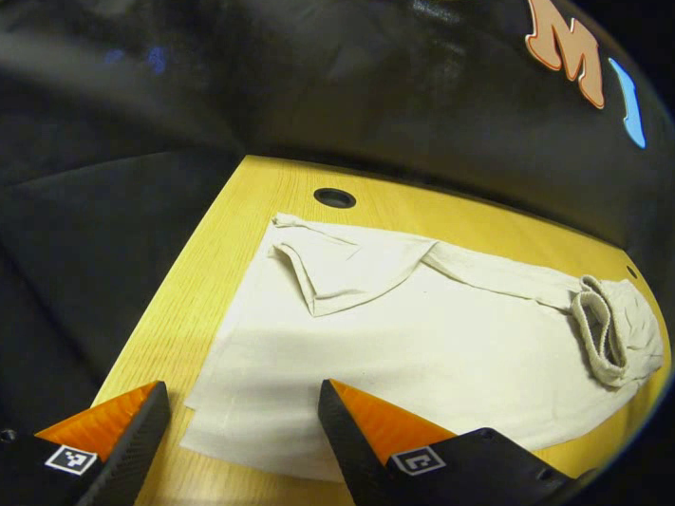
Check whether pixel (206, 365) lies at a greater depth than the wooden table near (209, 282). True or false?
False.
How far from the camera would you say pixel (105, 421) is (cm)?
I'd say 7.7 cm.
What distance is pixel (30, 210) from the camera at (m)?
I'd estimate 0.274 m.
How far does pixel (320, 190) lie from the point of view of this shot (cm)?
I'd say 41.1 cm.
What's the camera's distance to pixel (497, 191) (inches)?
The depth is 19.4 in.
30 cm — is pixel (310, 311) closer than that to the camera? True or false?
True.
